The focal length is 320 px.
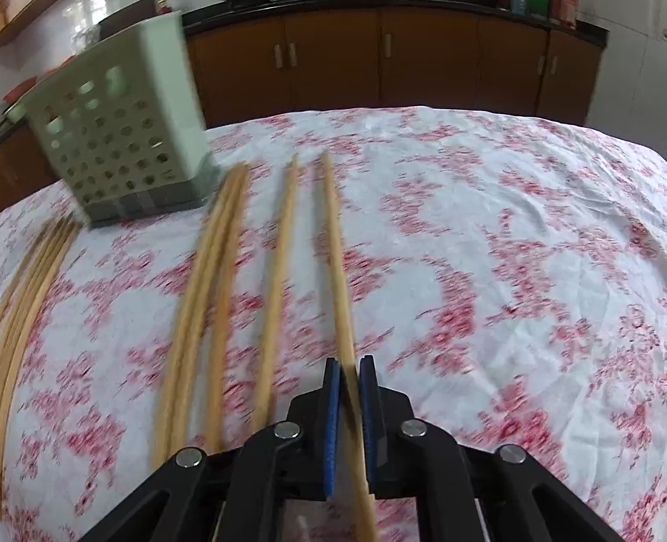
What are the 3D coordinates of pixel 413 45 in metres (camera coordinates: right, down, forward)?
(0.306, -0.919, 1.025)

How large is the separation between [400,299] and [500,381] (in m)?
0.061

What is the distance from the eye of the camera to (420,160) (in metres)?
0.237

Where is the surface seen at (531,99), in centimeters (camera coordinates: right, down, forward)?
(93.1, -84.2, 115.0)

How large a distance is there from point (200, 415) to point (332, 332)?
70 millimetres

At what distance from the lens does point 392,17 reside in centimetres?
93.5

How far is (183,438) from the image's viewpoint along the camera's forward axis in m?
0.109

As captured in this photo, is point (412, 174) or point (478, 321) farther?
point (412, 174)

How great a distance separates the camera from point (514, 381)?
0.114 m

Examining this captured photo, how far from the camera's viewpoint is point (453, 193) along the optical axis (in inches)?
8.07

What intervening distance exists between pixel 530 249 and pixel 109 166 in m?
0.289

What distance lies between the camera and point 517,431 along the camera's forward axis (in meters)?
0.100

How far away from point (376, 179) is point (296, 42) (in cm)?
116.5

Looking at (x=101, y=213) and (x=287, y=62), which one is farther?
(x=287, y=62)

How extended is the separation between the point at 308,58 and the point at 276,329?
1279 millimetres

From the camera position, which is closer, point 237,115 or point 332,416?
point 332,416

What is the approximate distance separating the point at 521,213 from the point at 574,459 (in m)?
0.159

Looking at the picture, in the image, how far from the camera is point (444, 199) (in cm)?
20.1

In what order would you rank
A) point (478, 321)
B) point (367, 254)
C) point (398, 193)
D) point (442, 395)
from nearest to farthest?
point (442, 395), point (478, 321), point (367, 254), point (398, 193)

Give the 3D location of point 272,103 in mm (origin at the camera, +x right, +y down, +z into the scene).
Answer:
(-266, -713, 1211)

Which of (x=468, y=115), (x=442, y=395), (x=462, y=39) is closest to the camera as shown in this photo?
(x=442, y=395)

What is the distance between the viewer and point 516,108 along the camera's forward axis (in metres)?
1.198

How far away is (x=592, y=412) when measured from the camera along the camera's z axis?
0.096m
